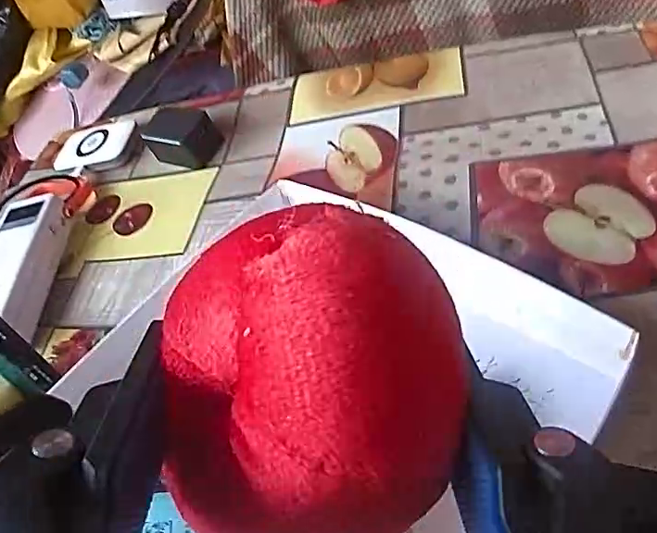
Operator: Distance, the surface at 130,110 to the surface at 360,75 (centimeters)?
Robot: About 34.7 centimeters, straight-line.
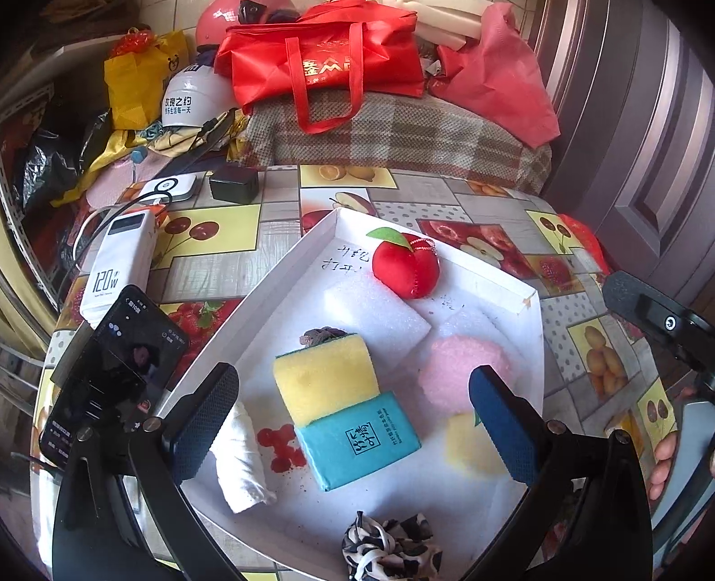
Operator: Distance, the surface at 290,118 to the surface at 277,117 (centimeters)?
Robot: About 2.9 centimeters, straight-line.
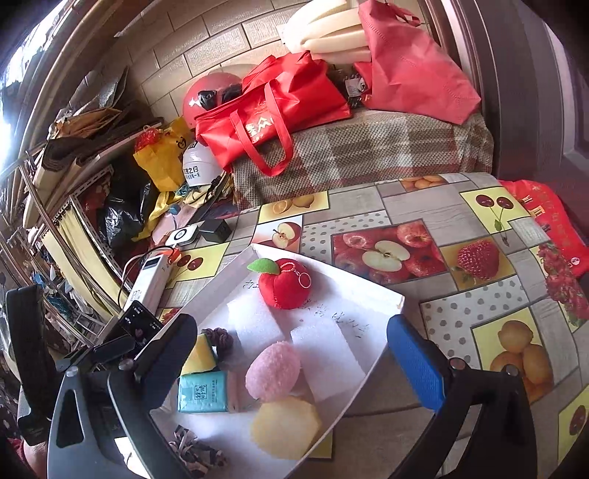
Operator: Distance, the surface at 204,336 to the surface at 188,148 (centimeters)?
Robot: About 69.5 centimeters, straight-line.
